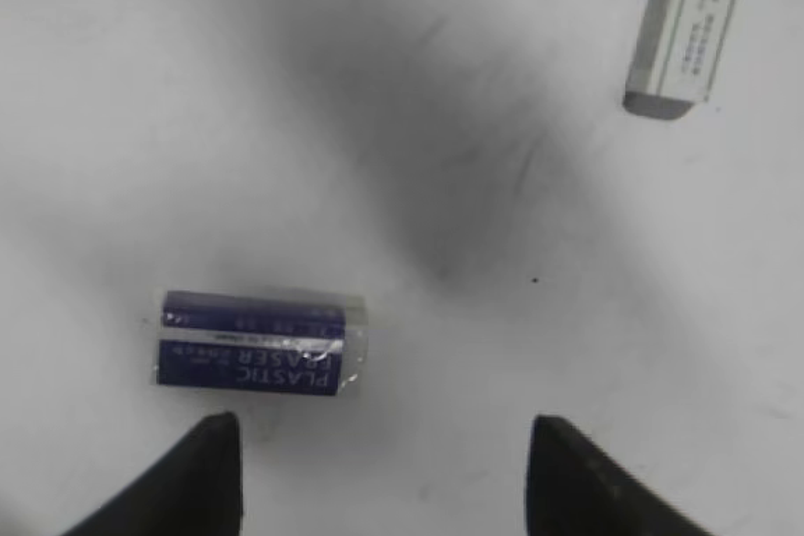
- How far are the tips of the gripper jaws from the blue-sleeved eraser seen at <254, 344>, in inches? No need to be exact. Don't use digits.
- two inches
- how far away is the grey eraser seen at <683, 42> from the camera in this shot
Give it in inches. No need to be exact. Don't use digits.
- six inches
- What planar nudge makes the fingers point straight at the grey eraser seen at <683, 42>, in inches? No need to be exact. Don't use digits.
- three inches right, then three inches up
